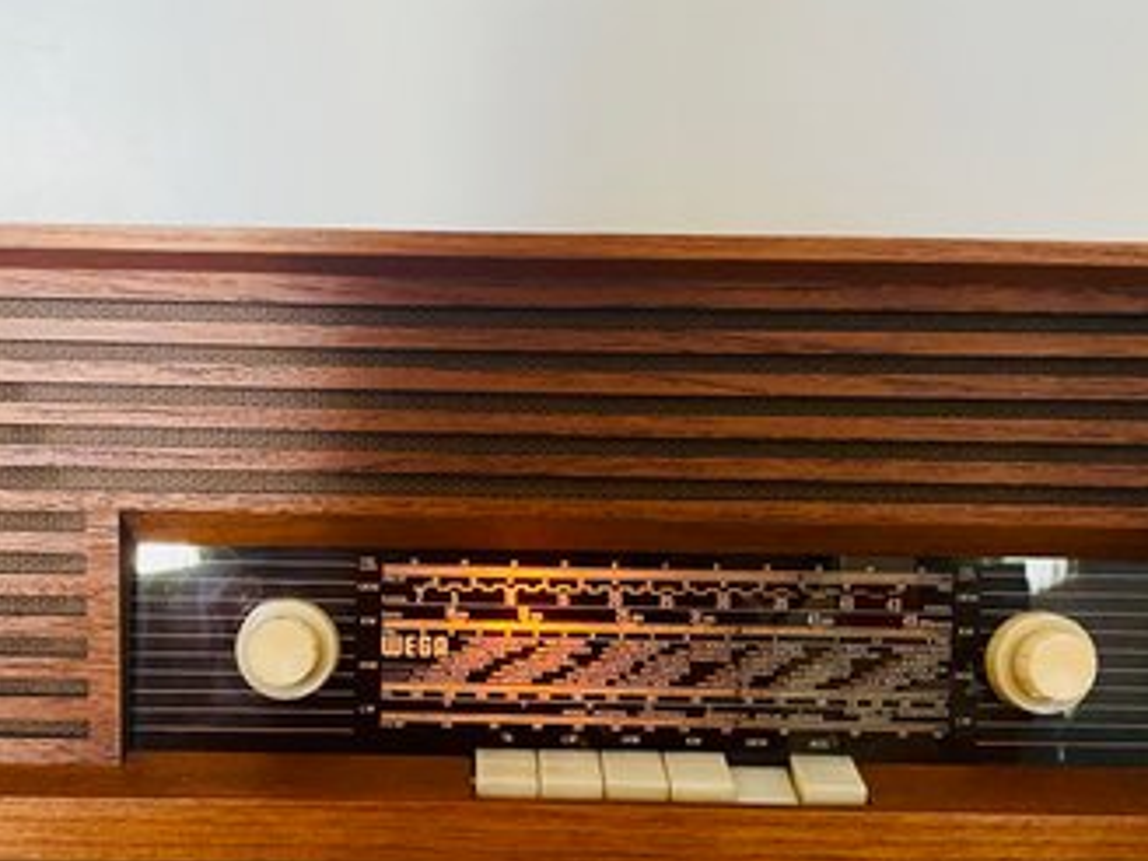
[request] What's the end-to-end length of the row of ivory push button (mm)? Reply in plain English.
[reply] Around 127 millimetres long.
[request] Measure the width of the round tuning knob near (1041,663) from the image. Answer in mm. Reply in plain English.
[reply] Around 36 millimetres, I'd say.
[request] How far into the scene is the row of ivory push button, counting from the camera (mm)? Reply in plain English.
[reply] 486 millimetres from the camera.
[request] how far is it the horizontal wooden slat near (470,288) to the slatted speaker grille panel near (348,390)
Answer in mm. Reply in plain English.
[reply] That's roughly 53 millimetres.
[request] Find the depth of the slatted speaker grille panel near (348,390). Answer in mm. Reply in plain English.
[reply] Around 494 millimetres.
